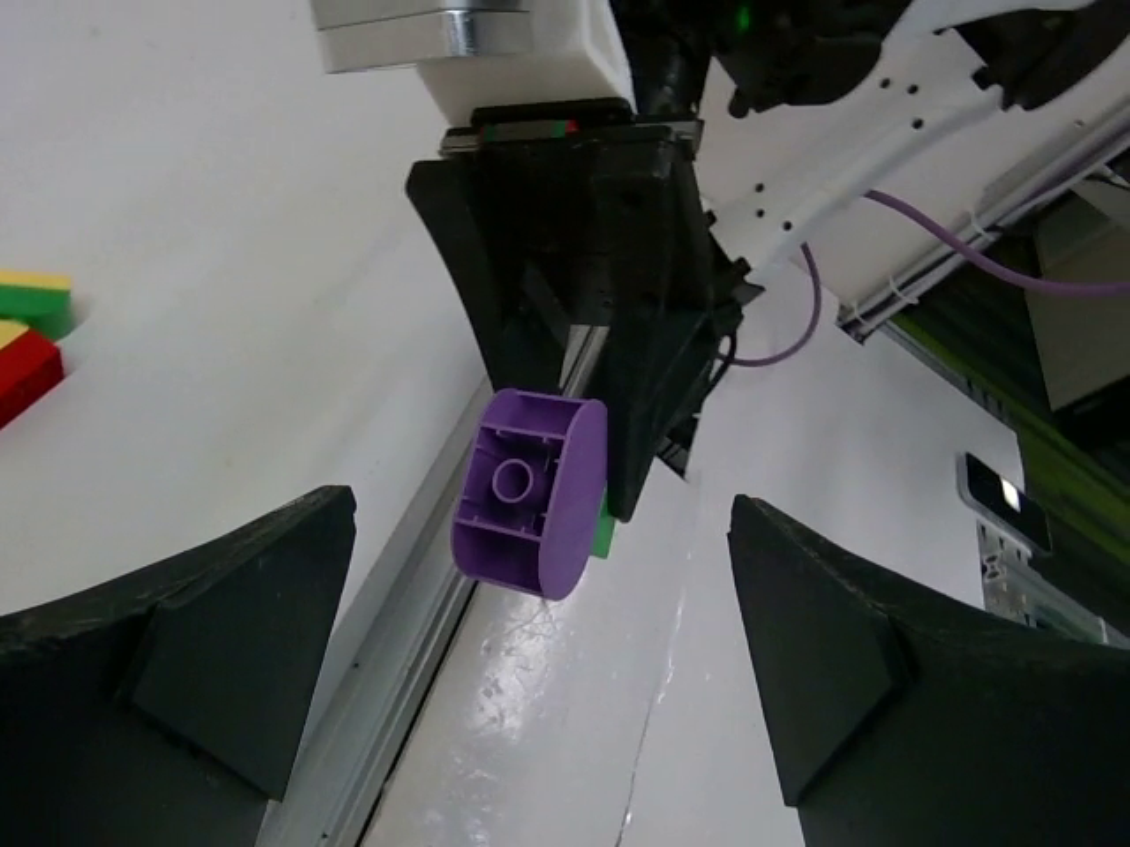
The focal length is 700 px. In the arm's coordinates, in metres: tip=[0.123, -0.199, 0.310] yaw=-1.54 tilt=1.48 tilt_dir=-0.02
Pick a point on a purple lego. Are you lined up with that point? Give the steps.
Purple lego: at (530, 491)
Where the gripper would land, going straight down: (296, 734)
Offset right in the image ≈ 0.017 m
Offset up in the image ≈ 0.028 m
Image right, in the arm's axes = (cos(yaw), sin(yaw)) = (cos(-1.54), sin(-1.54)) = (0.031, -1.000)
Image up, in the arm's axes = (-sin(yaw), cos(yaw)) = (1.000, 0.031)
Move = offset right * image right + offset up * image up = 0.017 * (0.031, -1.000) + 0.028 * (1.000, 0.031) = (0.029, -0.016) m
Target = tip + move = (0.123, -0.199) + (0.029, -0.016) = (0.152, -0.215) m
Length of the move = sqrt(0.029^2 + (-0.016)^2) = 0.033 m
Lined up (within 0.02 m)? 0.033 >= 0.02, so no
